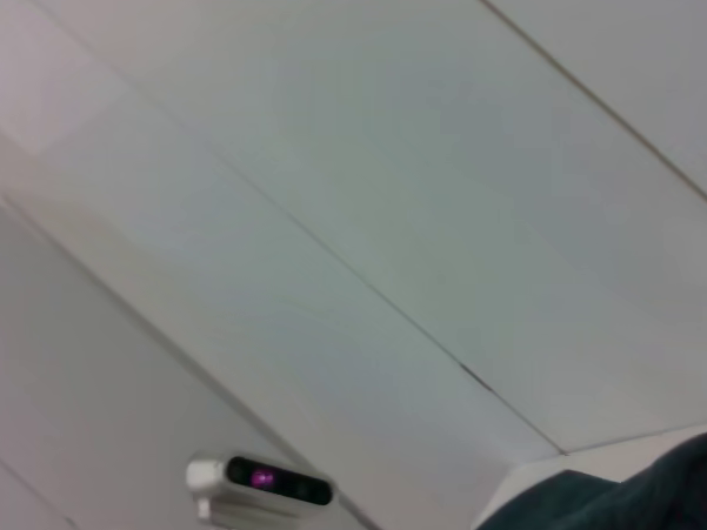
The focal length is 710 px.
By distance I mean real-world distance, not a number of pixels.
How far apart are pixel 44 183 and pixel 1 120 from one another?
0.126 meters

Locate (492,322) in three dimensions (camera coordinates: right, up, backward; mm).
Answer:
(122, -51, -623)

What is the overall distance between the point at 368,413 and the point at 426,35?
2.029ft

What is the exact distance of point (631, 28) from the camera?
1.229ft

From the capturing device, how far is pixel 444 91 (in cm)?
47.1

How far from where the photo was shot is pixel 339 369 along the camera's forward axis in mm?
916

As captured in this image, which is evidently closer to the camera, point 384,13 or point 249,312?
point 384,13

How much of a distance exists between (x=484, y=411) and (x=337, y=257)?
0.229 m

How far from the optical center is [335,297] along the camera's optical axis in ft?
2.530

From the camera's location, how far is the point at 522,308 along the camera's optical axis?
0.586 meters

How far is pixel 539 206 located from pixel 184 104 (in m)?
0.353

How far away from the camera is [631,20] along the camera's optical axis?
1.219 feet

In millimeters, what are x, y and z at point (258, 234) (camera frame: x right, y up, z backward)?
(-104, 33, -777)

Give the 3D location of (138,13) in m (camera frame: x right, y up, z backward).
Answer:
(-0.180, 0.211, -0.607)

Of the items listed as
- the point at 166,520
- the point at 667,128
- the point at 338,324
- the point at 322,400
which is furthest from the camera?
the point at 166,520

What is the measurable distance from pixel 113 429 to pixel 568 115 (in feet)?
3.781

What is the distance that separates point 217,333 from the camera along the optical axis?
1.126m

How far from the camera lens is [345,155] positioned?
0.578 meters

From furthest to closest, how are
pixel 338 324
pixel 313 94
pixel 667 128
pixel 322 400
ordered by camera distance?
1. pixel 322 400
2. pixel 338 324
3. pixel 313 94
4. pixel 667 128

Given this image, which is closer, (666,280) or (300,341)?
(666,280)

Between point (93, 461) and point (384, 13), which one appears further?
point (93, 461)

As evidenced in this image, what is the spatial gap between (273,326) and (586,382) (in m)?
0.454

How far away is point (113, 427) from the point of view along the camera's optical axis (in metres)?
1.346
